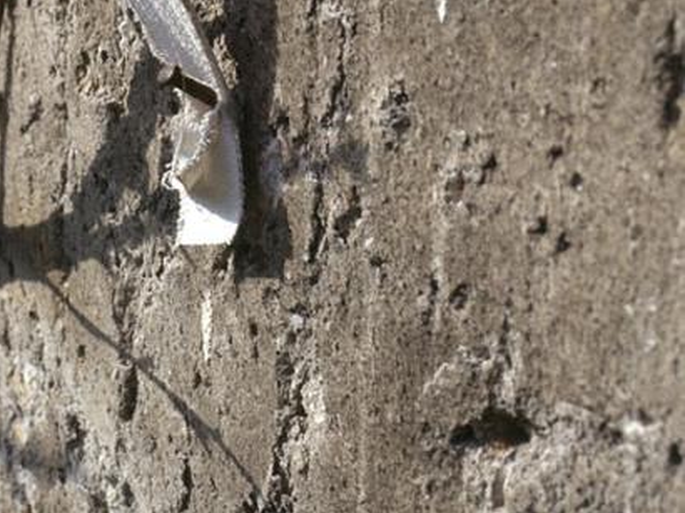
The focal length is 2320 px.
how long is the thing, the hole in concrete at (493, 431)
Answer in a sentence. The longest side of the hole in concrete at (493, 431) is approximately 3.1cm.
